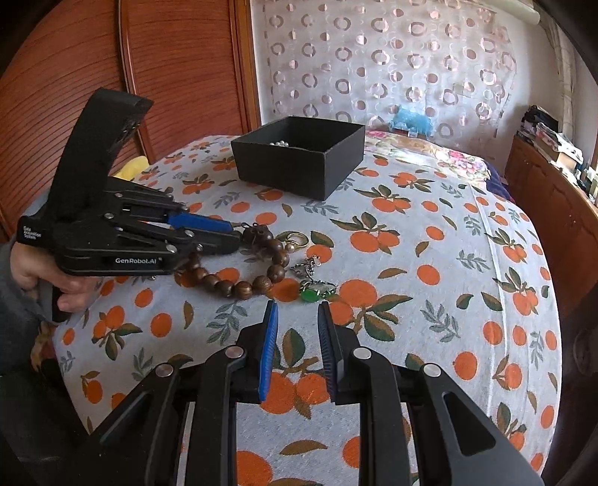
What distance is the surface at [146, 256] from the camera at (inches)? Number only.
4.4
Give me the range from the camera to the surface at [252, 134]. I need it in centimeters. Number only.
27.3
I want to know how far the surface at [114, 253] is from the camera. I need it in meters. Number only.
0.095
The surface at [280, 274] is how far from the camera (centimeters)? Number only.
16.8
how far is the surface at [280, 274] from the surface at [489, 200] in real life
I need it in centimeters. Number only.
31.0
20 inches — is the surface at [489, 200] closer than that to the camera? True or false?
true
